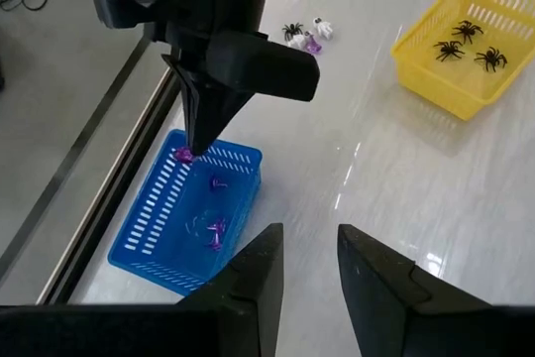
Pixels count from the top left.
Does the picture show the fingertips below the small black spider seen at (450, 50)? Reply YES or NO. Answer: YES
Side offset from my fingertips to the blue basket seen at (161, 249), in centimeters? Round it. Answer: left: 15 cm
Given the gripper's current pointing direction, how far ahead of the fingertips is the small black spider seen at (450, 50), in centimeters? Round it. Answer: about 31 cm
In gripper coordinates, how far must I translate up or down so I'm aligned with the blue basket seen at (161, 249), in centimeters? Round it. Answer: down: 14 cm
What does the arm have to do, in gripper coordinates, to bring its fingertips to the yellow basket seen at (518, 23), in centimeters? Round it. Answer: right: 26 cm, up: 10 cm, forward: 30 cm
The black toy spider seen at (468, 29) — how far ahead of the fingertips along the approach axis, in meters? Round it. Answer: about 0.33 m
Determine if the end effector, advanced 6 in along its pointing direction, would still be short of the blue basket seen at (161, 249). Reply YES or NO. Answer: YES
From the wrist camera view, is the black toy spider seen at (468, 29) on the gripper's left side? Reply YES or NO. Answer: NO
